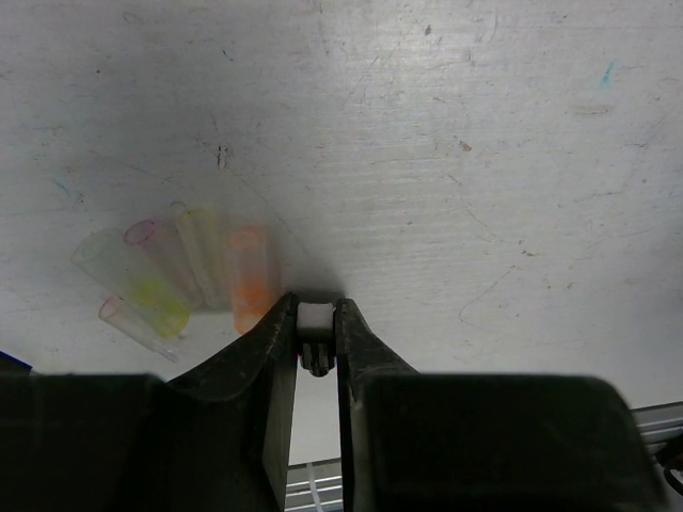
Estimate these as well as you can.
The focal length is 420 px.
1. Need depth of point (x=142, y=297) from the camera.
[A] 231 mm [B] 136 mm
B
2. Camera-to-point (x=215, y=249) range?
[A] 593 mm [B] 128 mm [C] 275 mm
B
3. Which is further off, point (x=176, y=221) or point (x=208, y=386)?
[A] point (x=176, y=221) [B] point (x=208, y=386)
A
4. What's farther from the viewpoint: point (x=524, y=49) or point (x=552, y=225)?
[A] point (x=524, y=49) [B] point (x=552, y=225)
B
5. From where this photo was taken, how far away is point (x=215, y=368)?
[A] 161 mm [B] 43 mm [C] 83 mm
C
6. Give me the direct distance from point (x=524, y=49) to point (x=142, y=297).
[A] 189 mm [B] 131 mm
B
